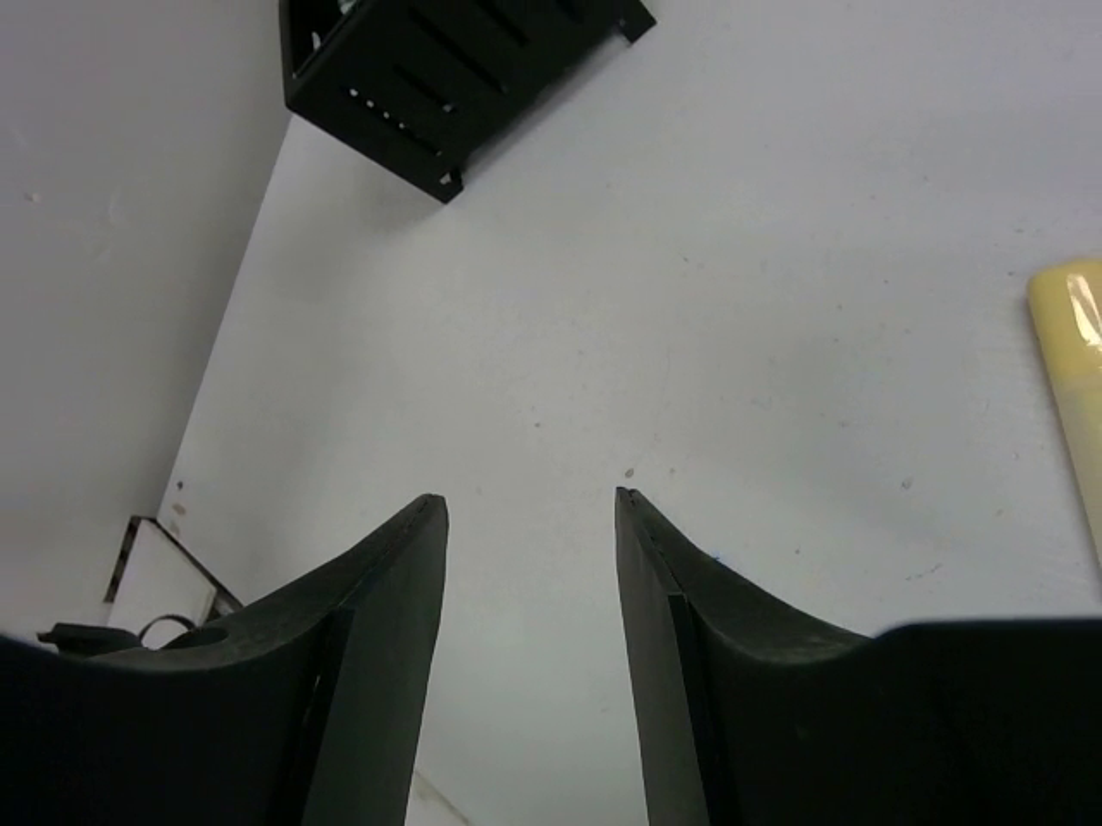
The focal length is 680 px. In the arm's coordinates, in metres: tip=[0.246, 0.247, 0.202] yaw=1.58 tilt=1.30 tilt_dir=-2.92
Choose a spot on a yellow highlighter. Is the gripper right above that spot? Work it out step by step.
Yellow highlighter: at (1064, 293)
Going straight down, the gripper lands at: (812, 579)
Offset right in the image ≈ 0.107 m
Offset up in the image ≈ 0.085 m
Image right, in the arm's axes = (cos(yaw), sin(yaw)) = (cos(1.58), sin(1.58)) = (-0.009, 1.000)
Image up, in the arm's axes = (-sin(yaw), cos(yaw)) = (-1.000, -0.009)
Move = offset right × image right + offset up × image up = 0.107 × (-0.009, 1.000) + 0.085 × (-1.000, -0.009) = (-0.086, 0.106) m
New position = tip + move = (0.246, 0.247) + (-0.086, 0.106) = (0.160, 0.353) m
Length of the move = √((-0.086)² + 0.106²) = 0.136 m
Lined up (within 0.02 m)? 0.136 ≥ 0.02, so no
